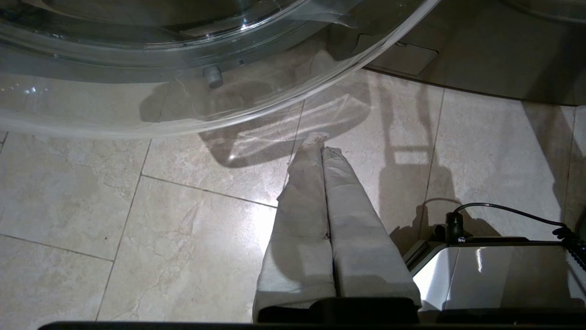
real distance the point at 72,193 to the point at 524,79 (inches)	41.3
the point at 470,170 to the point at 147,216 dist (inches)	30.3
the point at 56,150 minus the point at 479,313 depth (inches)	10.8
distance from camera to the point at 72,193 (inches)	27.2
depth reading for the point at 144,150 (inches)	27.8
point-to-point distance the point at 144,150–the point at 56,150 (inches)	8.3
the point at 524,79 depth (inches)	25.3
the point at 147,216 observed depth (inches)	26.9
